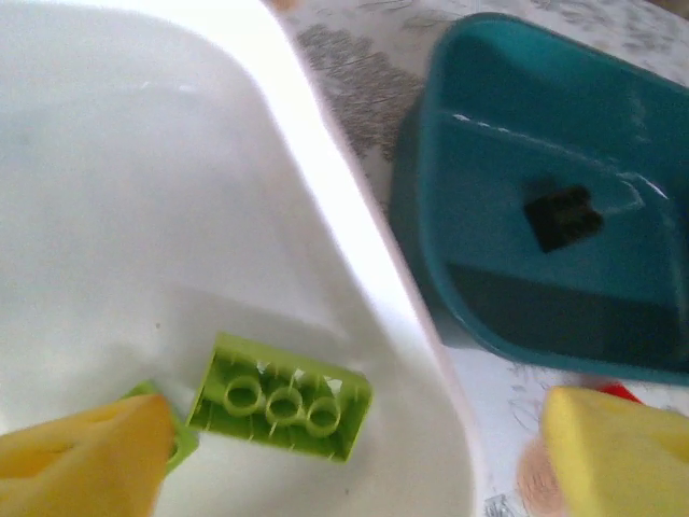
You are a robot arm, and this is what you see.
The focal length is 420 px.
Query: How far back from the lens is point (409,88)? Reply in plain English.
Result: Looks like 0.255 m.
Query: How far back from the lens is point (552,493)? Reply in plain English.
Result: Looks like 0.217 m.
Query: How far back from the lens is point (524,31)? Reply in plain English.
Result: Looks like 0.203 m.
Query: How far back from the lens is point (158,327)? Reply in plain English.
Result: Looks like 0.173 m.
